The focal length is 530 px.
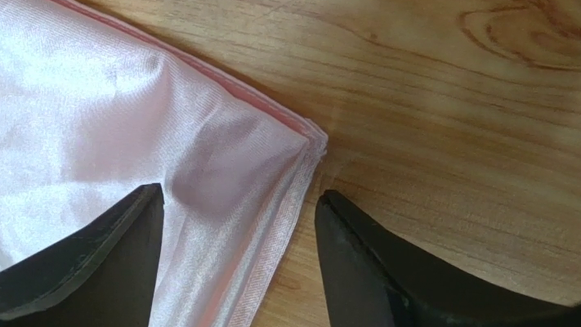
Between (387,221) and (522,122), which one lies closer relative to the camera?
(522,122)

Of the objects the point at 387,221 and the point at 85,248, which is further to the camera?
the point at 387,221

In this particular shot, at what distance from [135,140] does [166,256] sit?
4.5cm

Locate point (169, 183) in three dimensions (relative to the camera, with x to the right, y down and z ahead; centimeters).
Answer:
(-3.8, 0.6, 16.5)

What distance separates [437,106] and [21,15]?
12.5cm

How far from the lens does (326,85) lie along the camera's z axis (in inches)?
5.33

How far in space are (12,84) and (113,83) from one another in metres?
0.045

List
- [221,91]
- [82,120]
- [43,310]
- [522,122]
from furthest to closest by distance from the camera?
[82,120] → [221,91] → [522,122] → [43,310]

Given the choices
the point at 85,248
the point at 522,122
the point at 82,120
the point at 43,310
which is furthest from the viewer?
the point at 82,120

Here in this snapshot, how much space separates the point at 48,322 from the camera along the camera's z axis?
0.211 feet

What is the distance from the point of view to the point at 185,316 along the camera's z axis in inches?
7.66

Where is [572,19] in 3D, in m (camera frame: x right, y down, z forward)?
(0.056, -0.029, 0.108)

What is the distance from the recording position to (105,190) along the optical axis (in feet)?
0.592

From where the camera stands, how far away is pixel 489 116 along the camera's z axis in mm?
124

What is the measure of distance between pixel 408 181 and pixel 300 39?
1.82 inches

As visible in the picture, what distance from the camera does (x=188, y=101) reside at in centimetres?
14.7

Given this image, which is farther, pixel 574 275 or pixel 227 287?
pixel 227 287

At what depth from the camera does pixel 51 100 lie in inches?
6.62

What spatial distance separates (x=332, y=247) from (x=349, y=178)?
2.2 cm

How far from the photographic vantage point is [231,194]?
159 millimetres

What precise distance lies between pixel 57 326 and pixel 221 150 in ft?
0.291

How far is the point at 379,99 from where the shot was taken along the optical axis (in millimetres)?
132

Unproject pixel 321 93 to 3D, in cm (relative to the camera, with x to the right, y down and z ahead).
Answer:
(0.8, -1.8, 13.7)
